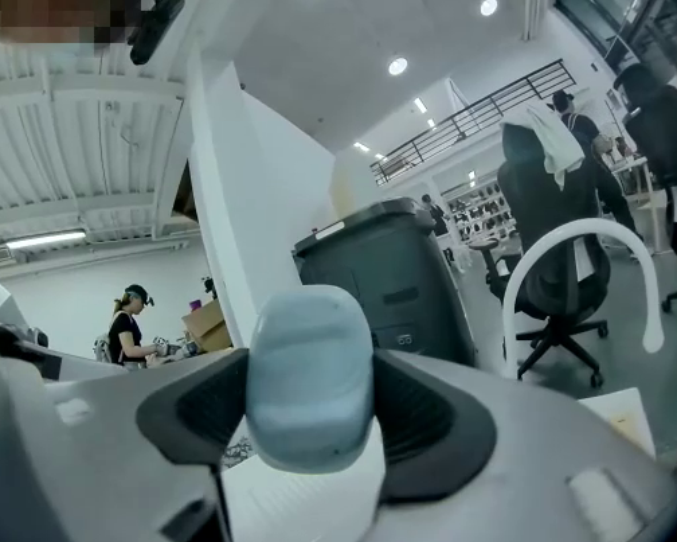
Input: From the camera, how far is point x=314, y=314?
Output: 0.09 m
Input: What's the distance to point x=143, y=253 from the camera position?
Output: 2.67 m
Input: Camera distance of point x=470, y=197?
Output: 4.73 m
